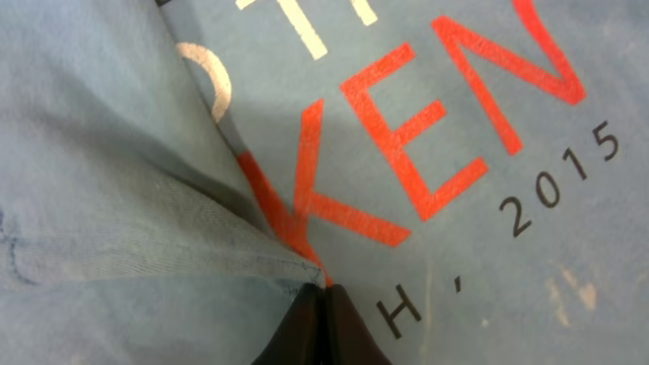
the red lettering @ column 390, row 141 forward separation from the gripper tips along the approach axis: 0.041 metres
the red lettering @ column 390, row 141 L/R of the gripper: Right
